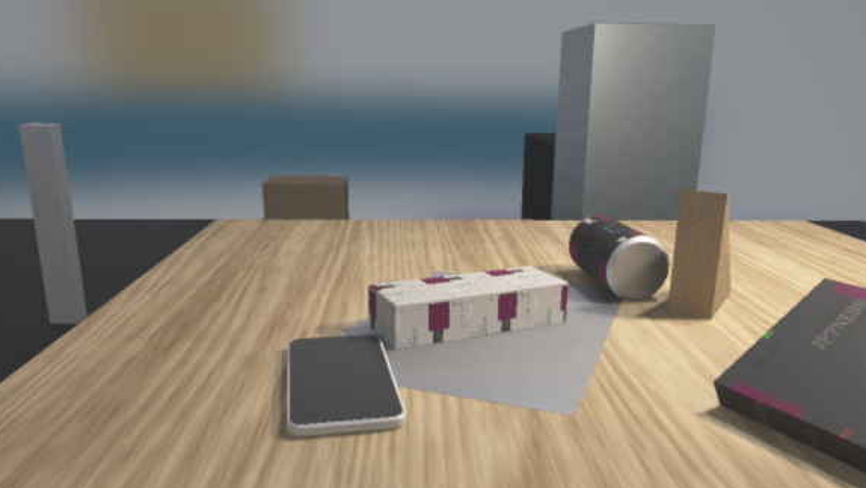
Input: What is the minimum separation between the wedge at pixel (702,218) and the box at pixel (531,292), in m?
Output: 0.11
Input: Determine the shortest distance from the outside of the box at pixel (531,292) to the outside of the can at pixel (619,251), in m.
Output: 0.07
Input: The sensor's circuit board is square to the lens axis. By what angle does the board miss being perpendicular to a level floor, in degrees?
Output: 13
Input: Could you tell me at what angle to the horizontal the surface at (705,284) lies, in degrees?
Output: 90
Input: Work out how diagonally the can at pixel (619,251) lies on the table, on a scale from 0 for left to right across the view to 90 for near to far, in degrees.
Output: 82
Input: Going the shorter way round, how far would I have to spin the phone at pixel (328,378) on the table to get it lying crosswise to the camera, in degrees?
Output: 79
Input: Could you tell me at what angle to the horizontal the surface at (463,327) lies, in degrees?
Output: 90
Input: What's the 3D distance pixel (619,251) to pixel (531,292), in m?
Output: 0.12
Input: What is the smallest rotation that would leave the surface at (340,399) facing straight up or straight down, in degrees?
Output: 0
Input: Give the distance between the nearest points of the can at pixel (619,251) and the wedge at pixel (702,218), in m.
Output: 0.01
